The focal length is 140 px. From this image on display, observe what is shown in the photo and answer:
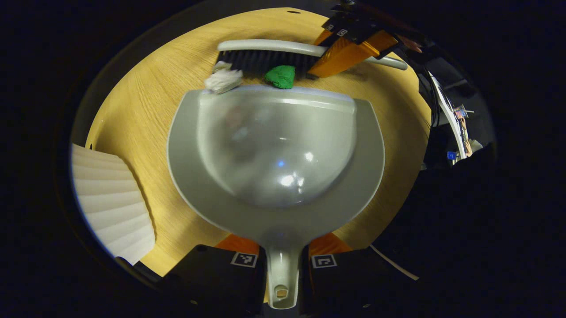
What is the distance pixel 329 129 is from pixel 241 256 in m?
0.17

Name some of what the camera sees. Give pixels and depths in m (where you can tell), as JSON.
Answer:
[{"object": "wooden desktop", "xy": [141, 106]}, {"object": "white paper wad", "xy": [223, 80]}, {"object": "green wad", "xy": [281, 76]}, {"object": "white ribbed garbage bin", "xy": [110, 203]}, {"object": "grey dustpan", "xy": [274, 154], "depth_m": 0.161}]

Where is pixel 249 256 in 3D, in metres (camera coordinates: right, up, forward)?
(-0.021, -0.067, 0.067)

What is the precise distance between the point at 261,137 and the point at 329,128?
0.268 feet

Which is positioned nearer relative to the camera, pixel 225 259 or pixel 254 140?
pixel 225 259

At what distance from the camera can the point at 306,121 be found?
6.26 inches

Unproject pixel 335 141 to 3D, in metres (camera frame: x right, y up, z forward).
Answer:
(0.064, 0.027, 0.162)

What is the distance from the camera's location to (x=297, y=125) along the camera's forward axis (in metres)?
0.16

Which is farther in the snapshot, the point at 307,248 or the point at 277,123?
the point at 277,123

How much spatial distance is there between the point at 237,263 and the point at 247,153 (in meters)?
0.13

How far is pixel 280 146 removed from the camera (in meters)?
0.16

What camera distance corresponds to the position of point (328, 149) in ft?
0.53

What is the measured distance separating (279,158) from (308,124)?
0.06 m

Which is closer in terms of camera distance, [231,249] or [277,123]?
[231,249]

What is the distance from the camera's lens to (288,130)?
0.16 meters

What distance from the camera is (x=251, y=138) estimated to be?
15.9 cm

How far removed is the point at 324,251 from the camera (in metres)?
0.08

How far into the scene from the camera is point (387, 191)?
0.21 meters
